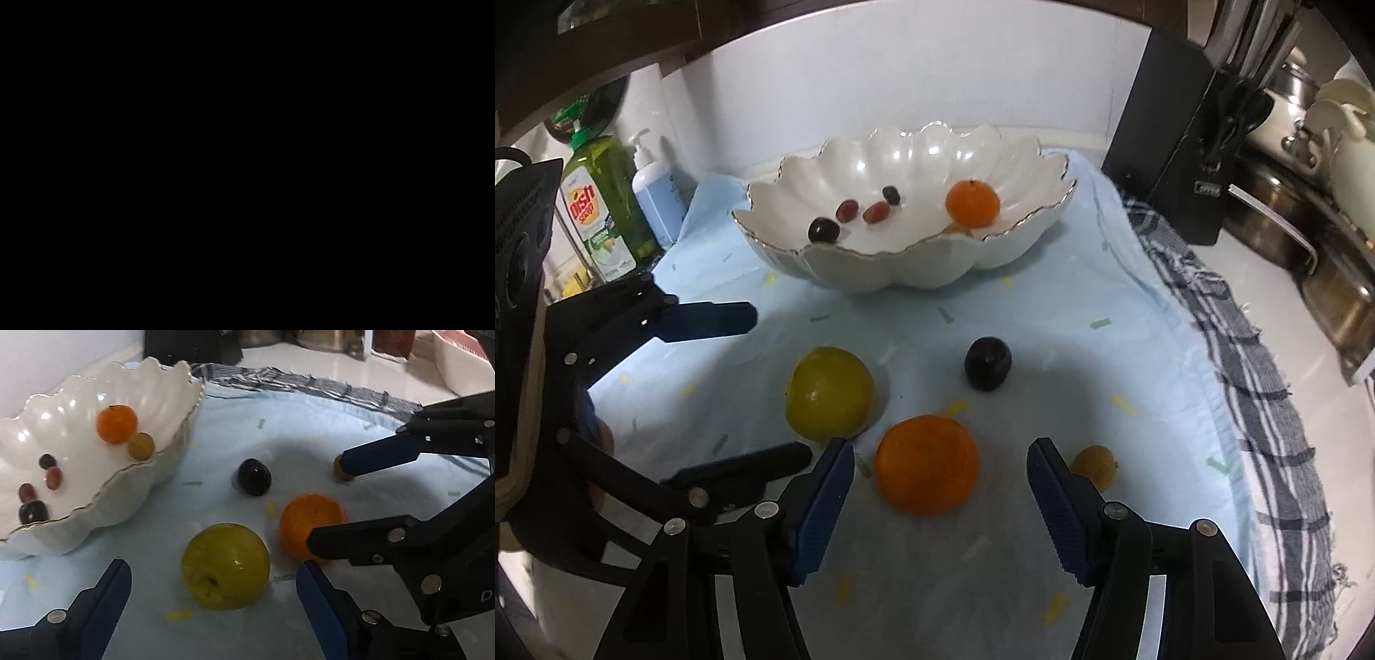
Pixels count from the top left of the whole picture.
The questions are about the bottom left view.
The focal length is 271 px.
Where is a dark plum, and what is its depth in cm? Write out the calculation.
Location: (254, 477)
Endpoints: (237, 468), (269, 489)
Size in pixels = √((269 - 237)² + (489 - 468)²) = 38 px
Actual size ≈ 2.9 cm
Distance = focal length × actual size / size in pixels = 271 × 2.9 / 38 = 20.7 cm
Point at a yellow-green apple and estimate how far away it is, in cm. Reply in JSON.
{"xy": [226, 566], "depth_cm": 12.9}
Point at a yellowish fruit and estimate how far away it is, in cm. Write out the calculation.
Location: (140, 445)
Endpoints: (126, 447), (155, 447)
Size in pixels = 155 - 126 = 29 px
Actual size ≈ 2.7 cm
Distance = focal length × actual size / size in pixels = 271 × 2.7 / 29 = 25.2 cm
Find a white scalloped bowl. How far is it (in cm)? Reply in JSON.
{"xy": [168, 387], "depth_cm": 27.7}
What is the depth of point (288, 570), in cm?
15.9
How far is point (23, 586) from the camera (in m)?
0.169
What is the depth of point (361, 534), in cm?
10.0
